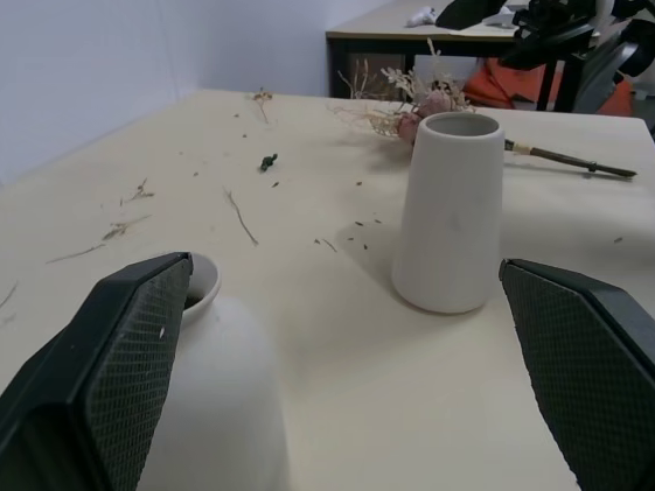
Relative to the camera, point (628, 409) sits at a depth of six centimetres.
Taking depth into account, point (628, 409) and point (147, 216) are forty-nine centimetres apart.
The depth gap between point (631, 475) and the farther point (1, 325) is twenty-nine centimetres.
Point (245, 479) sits twenty centimetres from the camera.
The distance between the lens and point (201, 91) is ninety-one centimetres.
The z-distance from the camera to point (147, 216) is forty-nine centimetres.
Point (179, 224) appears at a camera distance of forty-eight centimetres.
